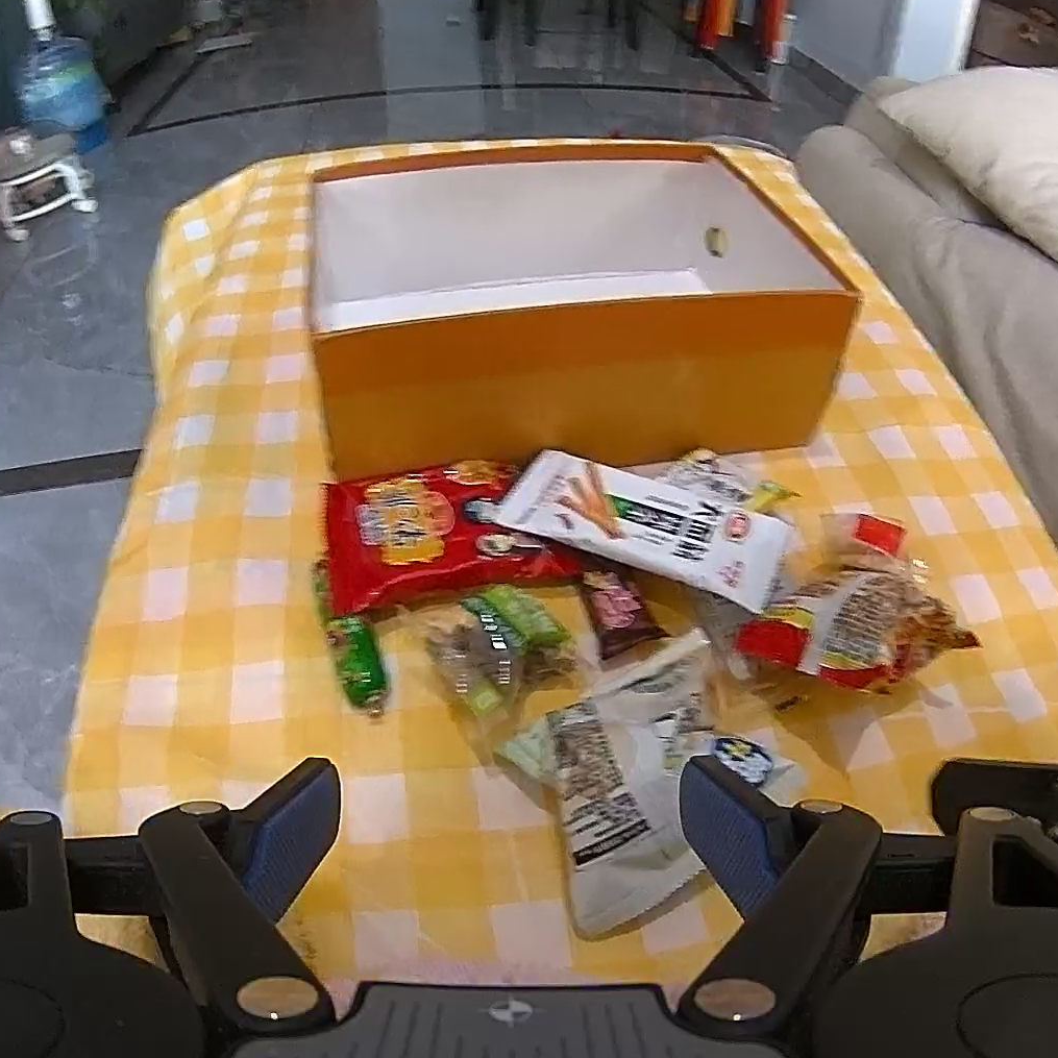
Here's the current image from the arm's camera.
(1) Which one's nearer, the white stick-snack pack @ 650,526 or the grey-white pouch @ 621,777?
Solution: the grey-white pouch
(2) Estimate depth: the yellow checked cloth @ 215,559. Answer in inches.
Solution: 15.7 in
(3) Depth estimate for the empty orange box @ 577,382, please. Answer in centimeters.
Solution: 38.8 cm
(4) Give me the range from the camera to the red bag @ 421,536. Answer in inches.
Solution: 14.9 in
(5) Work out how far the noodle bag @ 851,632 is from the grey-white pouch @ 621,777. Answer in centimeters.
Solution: 11.9 cm
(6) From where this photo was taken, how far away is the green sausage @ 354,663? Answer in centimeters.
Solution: 34.7 cm
